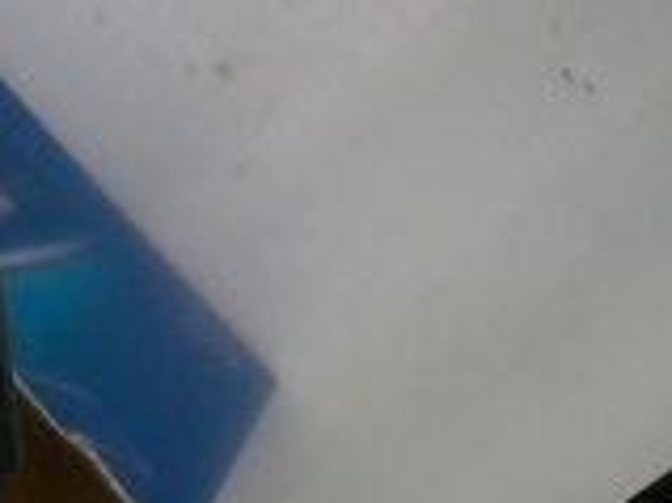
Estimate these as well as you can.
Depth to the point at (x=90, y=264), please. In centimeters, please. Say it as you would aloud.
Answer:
thirty-four centimetres
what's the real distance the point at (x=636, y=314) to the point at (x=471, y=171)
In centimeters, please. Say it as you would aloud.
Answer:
nine centimetres
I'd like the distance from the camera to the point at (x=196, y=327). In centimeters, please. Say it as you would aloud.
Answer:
thirty-eight centimetres
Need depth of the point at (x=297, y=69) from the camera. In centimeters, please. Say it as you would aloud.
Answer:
thirty-nine centimetres
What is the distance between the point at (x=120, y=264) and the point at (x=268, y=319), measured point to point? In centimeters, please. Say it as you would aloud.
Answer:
eight centimetres
